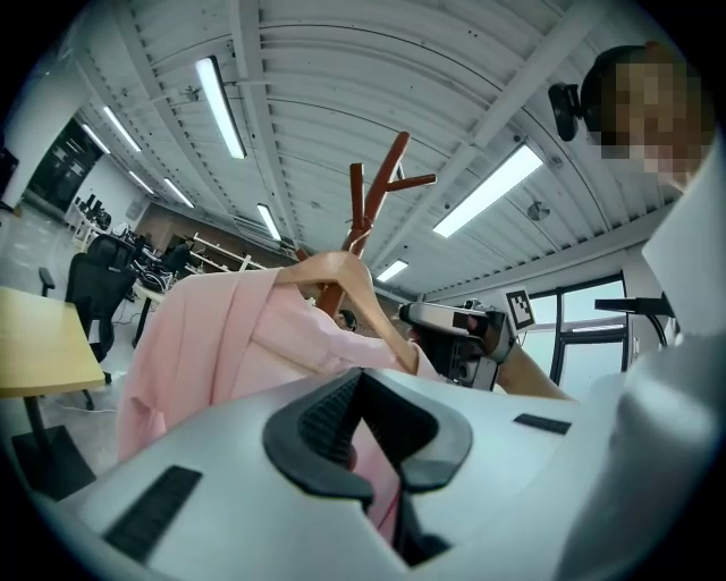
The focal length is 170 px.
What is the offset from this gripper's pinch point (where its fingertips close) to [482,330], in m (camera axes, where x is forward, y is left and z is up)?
(0.073, -0.139, 0.000)

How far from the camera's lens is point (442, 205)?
181.6 cm

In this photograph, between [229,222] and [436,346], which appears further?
[229,222]

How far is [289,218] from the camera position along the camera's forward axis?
2.978 meters

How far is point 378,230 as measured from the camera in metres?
2.831

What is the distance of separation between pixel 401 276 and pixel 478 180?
289.2 centimetres

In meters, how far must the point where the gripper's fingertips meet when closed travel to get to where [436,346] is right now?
0.123

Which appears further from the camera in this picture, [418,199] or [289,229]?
[289,229]

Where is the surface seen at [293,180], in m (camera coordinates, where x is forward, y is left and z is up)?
(2.184, 1.030, 1.565)

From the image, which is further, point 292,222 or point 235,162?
point 292,222

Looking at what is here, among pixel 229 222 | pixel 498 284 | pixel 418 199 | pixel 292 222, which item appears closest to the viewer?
pixel 418 199

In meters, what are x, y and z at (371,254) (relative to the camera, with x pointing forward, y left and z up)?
(3.772, -0.182, 0.725)

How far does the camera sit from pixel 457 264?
112.96 inches

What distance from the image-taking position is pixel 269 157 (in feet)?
5.361

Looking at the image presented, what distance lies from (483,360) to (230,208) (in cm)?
513.5

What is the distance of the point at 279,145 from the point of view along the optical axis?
1.618 m

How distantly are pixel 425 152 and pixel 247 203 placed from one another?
3652 millimetres

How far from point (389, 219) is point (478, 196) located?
1.438m

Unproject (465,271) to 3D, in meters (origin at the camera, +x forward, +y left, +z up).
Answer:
(2.979, -1.949, 0.294)

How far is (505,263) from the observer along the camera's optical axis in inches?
89.71

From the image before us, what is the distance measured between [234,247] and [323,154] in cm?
356.0

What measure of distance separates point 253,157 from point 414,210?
2361mm

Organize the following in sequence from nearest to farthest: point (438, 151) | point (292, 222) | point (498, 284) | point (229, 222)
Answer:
1. point (438, 151)
2. point (498, 284)
3. point (292, 222)
4. point (229, 222)

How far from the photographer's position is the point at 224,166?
6.867 feet

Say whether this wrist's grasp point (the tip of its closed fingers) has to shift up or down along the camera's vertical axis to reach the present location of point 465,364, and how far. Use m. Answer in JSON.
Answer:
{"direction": "down", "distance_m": 0.042}

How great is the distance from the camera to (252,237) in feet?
12.431

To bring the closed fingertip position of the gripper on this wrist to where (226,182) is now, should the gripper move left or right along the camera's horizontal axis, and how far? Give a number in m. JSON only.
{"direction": "left", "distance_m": 2.701}
